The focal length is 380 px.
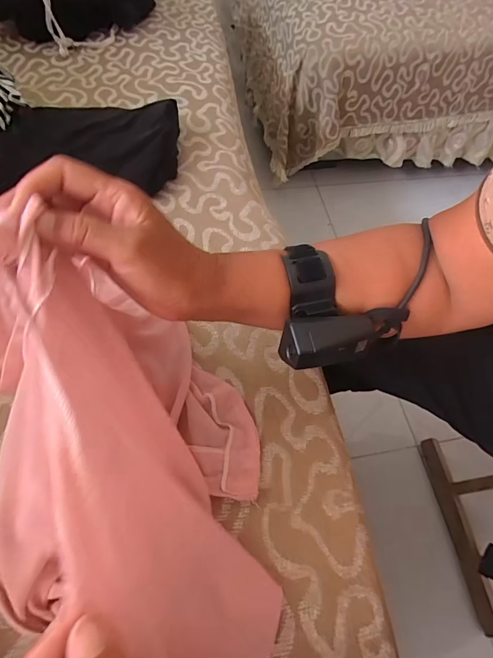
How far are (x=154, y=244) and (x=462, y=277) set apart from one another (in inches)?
9.06

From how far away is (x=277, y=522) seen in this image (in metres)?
0.317

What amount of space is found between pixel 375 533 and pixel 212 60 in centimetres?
92.9

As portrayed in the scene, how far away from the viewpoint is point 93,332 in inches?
9.64

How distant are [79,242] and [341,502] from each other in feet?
0.945

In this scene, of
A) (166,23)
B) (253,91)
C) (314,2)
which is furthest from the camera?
(253,91)

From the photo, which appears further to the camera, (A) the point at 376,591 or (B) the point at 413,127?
(B) the point at 413,127

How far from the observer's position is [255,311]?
0.288 metres

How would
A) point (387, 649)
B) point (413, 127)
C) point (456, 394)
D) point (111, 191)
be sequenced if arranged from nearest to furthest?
point (111, 191), point (387, 649), point (456, 394), point (413, 127)

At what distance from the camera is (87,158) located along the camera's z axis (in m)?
0.526

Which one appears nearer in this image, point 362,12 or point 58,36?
point 58,36

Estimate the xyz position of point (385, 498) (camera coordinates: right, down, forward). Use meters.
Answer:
(0.268, 0.314, 0.736)

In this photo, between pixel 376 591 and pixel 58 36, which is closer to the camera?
pixel 376 591

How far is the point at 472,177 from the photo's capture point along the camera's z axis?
1.088m

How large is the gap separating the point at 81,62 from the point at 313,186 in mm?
695

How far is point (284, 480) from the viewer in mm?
336

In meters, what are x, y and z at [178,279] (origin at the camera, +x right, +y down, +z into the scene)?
(-0.043, -0.035, 0.253)

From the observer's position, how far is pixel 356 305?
0.982ft

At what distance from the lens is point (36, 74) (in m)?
0.650

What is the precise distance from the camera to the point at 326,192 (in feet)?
3.735

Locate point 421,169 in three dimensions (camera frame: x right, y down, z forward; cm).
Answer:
(53.1, -48.5, 107.6)

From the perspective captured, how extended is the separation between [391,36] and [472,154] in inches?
18.49

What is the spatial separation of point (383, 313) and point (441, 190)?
1027 mm
